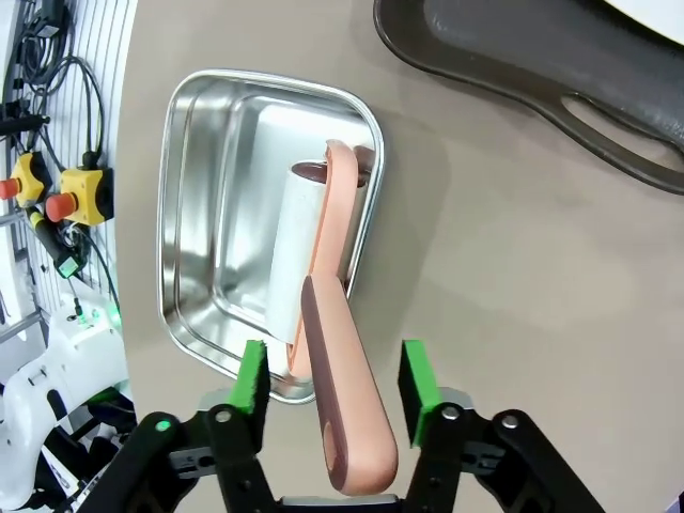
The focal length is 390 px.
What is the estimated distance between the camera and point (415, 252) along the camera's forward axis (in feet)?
0.758

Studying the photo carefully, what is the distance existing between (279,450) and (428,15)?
0.370 m

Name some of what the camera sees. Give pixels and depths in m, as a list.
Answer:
- steel pan (204, 191): 0.247 m
- lint roller (321, 310): 0.158 m

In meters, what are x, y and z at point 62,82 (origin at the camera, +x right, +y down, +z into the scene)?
(-0.481, -0.309, 0.484)

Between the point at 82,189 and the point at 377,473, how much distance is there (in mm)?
550

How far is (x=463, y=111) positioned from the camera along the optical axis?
194 millimetres

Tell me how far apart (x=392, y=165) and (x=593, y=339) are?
6.58 inches

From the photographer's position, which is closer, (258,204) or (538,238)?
(538,238)

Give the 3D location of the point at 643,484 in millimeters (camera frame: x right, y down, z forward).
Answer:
(259, 191, 219)

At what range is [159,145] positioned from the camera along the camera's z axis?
27.1cm

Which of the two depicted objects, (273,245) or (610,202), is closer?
(610,202)

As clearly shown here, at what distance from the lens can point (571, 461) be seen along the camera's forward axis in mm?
237

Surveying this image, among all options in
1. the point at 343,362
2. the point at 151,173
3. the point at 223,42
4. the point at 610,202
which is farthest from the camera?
the point at 151,173

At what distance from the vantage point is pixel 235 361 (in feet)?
0.815

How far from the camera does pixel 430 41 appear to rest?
0.178 m

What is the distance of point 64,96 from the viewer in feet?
1.613

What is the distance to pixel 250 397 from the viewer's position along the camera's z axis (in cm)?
11.8

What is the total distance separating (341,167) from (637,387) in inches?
9.57
